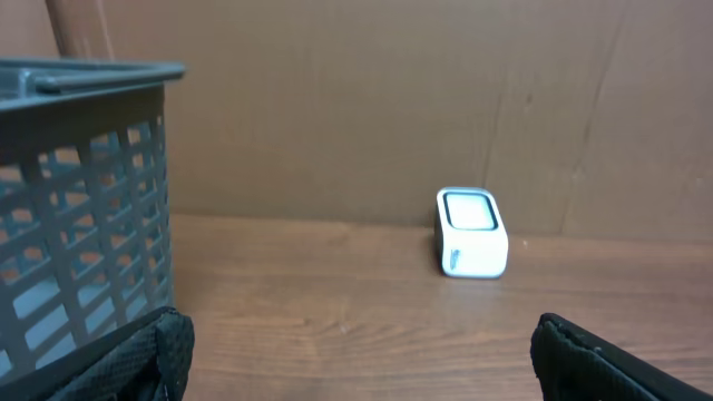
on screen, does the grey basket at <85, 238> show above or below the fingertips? The grey basket at <85, 238> appears above the fingertips in the picture.
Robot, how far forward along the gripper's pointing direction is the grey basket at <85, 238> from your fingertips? About 125 mm.
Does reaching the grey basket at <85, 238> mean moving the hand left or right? Left, no doubt.
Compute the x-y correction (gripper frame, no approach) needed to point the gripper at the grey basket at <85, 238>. It's 175 mm to the left and 51 mm down.
